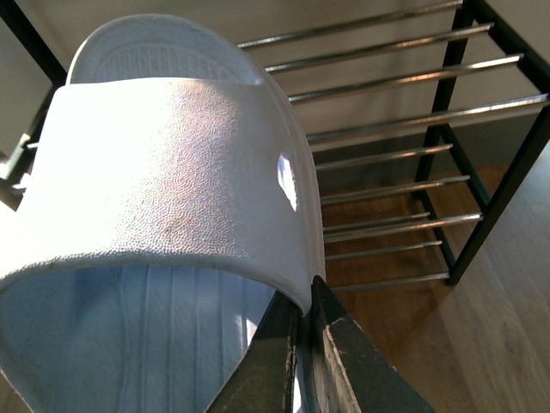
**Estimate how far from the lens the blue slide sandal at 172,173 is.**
0.078 meters

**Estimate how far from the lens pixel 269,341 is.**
0.070 meters

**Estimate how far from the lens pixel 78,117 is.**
0.093 meters

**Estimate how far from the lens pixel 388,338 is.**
0.568 meters

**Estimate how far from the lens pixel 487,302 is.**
0.575 meters

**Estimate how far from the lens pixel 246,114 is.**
0.101 meters

